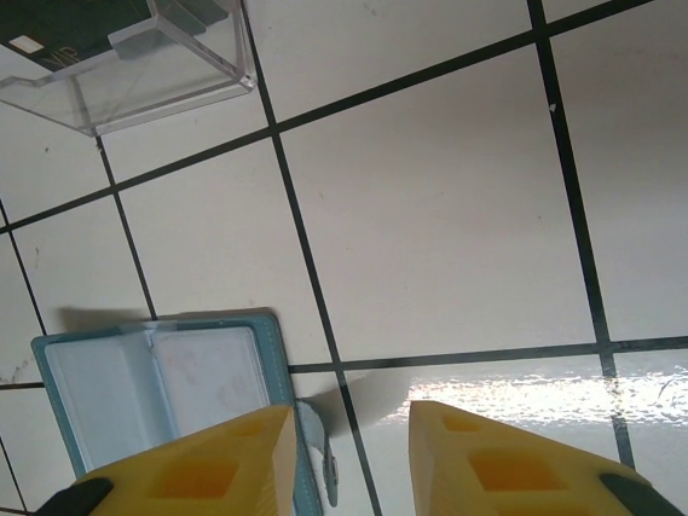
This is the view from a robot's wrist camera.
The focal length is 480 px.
How far away does the surface at (71, 451) sit from the point where this was shot?
26.8 cm
Is the holder at pixel (160, 393) nearer than 37 cm to the camera or not? (yes/no)
yes
Of the surface at (289, 215) and the surface at (578, 102), which one is farther from the camera?
the surface at (289, 215)
How far is the surface at (331, 236) from me, looking through this camera?
18.8 cm
Length of the straight line joining the holder at pixel (160, 393) and the surface at (331, 236)?
12.9 cm
